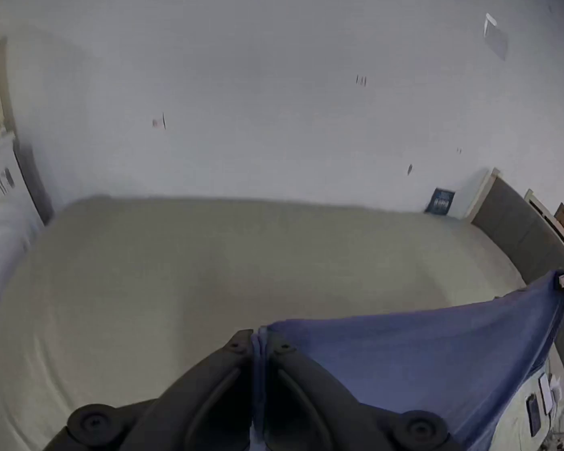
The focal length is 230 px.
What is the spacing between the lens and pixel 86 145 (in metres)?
0.590

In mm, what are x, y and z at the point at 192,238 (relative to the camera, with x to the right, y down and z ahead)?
(-252, 36, 611)

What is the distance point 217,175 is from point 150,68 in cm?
43.4

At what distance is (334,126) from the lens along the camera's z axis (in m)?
0.722

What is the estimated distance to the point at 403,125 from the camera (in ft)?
2.440

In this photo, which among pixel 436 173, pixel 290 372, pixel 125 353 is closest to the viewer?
pixel 290 372

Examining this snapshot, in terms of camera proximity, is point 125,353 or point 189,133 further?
point 189,133

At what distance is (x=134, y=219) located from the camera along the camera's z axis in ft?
2.073

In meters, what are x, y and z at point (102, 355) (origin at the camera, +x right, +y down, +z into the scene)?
(-0.343, 0.250, 0.299)

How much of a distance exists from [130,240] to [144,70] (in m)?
0.524

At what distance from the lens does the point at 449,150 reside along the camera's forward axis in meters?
0.831

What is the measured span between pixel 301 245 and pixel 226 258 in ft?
0.730

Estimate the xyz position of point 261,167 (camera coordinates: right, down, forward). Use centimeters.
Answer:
(-7.1, -20.5, 78.1)

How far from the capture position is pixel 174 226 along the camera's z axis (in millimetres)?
643

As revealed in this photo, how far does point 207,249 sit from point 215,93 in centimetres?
46.8

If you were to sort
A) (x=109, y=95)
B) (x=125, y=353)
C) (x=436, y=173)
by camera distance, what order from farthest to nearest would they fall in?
(x=436, y=173), (x=109, y=95), (x=125, y=353)

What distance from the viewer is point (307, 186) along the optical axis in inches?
33.60

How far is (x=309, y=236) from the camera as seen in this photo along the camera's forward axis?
0.703 m

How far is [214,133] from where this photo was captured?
680 millimetres

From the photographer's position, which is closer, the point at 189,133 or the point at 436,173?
the point at 189,133

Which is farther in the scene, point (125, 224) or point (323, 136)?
point (323, 136)

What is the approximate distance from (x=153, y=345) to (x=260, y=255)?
1.145ft

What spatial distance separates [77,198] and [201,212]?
0.588 meters
